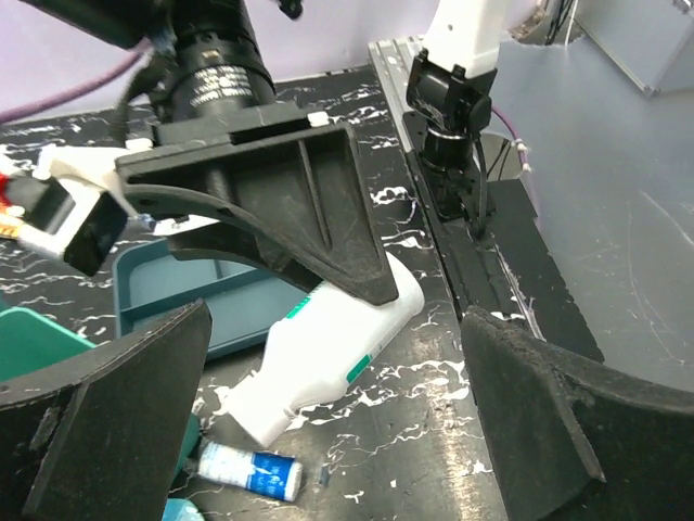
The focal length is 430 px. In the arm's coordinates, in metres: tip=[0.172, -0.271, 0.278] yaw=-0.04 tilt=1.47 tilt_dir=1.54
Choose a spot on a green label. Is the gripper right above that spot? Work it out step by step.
Green label: pixel (358, 369)
Going straight down, the gripper lands at: (339, 359)
Gap right in the image ≈ 0.008 m
Gap up in the image ≈ -0.001 m
Image right, in the arm's axes = (cos(yaw), sin(yaw)) = (cos(-0.04), sin(-0.04)) = (0.999, -0.040)
Image up, in the arm's axes = (-sin(yaw), cos(yaw)) = (0.040, 0.999)
Move = gap right × image right + gap up × image up = 0.008 × (0.999, -0.040) + (-0.001) × (0.040, 0.999) = (0.008, -0.001) m
Goal = tip + move = (0.172, -0.271) + (0.008, -0.001) = (0.180, -0.272) m
Distance to move = √(0.008² + (-0.001)²) = 0.008 m
Lined up (within 0.02 m)? 0.008 < 0.02, so yes
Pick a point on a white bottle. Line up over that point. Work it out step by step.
White bottle: pixel (319, 347)
Going straight down, the gripper lands at: (339, 359)
Gap right in the image ≈ -0.008 m
Gap up in the image ≈ 0.004 m
Image right, in the arm's axes = (cos(yaw), sin(yaw)) = (cos(-0.04), sin(-0.04)) = (0.999, -0.040)
Image up, in the arm's axes = (-sin(yaw), cos(yaw)) = (0.040, 0.999)
Move = gap right × image right + gap up × image up = -0.008 × (0.999, -0.040) + 0.004 × (0.040, 0.999) = (-0.008, 0.004) m
Goal = tip + move = (0.172, -0.271) + (-0.008, 0.004) = (0.164, -0.267) m
Distance to move = √((-0.008)² + 0.004²) = 0.009 m
Lined up to begin with (within 0.02 m)? 0.009 < 0.02, so yes
